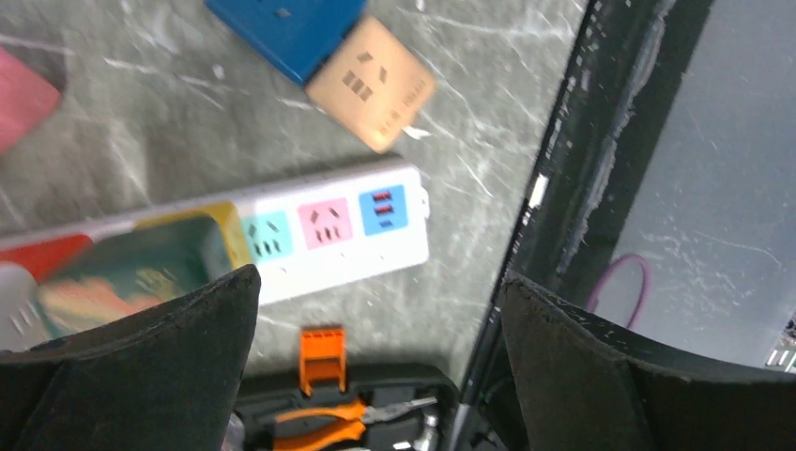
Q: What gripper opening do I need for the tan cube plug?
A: 5.6 cm
